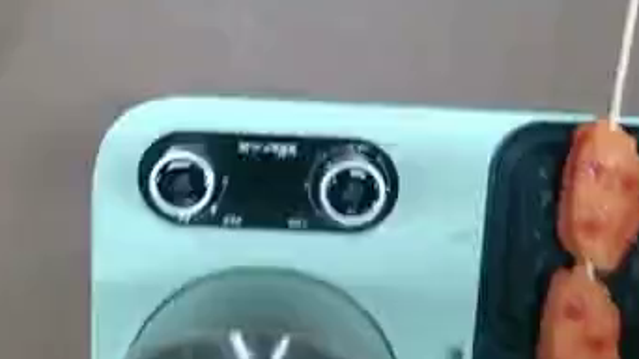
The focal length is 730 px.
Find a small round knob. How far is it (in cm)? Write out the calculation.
Pixel: (184, 174)
Edge pixels: (182, 148), (182, 219)
Size in the image = 219 - 148 = 71 px
Physical size ≈ 3.6 cm
Distance = focal length * physical size / size in the image = 730 * 3.6 / 71 = 37.0 cm
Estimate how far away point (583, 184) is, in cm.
35.5
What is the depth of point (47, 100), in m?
0.426
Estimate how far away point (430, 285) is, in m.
0.376
